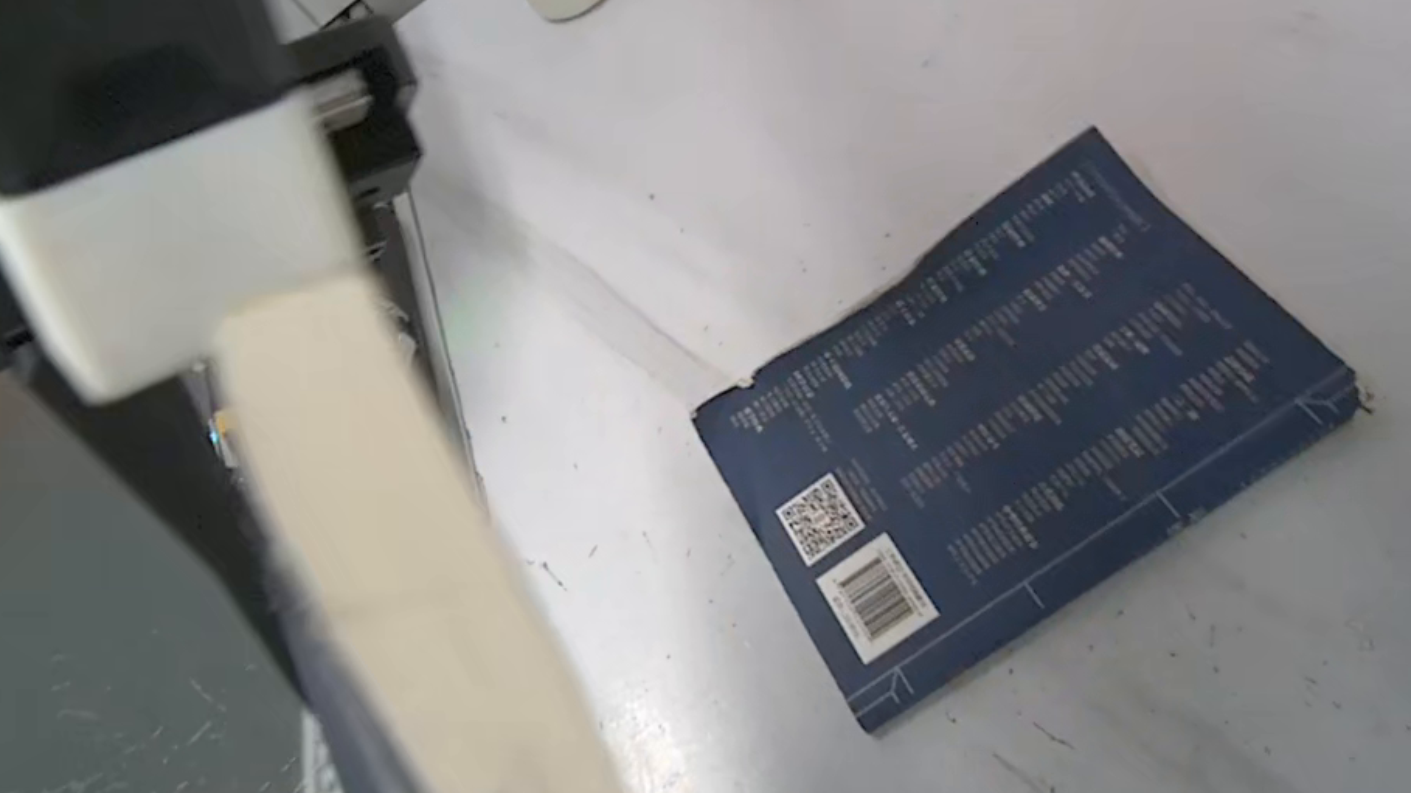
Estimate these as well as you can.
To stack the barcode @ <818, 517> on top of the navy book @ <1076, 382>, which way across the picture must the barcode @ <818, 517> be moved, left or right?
Right
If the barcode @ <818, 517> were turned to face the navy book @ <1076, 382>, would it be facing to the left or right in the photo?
Right
